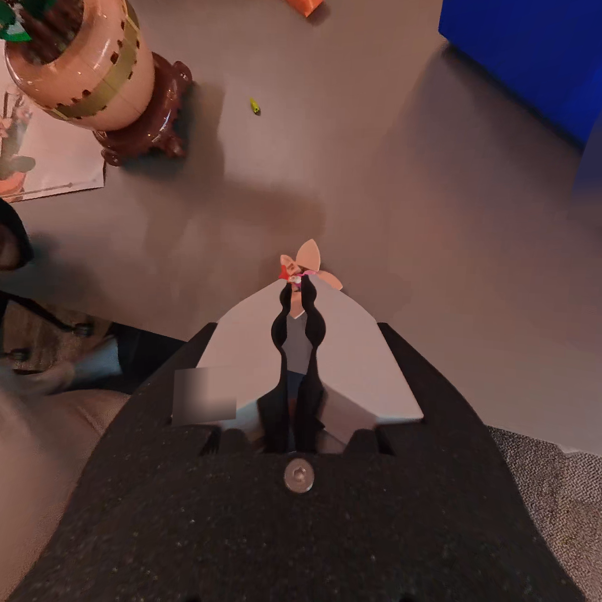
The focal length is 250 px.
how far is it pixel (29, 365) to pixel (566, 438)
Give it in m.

approximately 1.737m

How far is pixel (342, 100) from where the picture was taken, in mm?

approximately 173mm

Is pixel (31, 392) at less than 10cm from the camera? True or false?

false

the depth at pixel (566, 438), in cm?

approximately 13.0cm

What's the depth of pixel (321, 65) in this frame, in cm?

approximately 17.9cm

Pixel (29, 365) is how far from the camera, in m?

approximately 1.158m

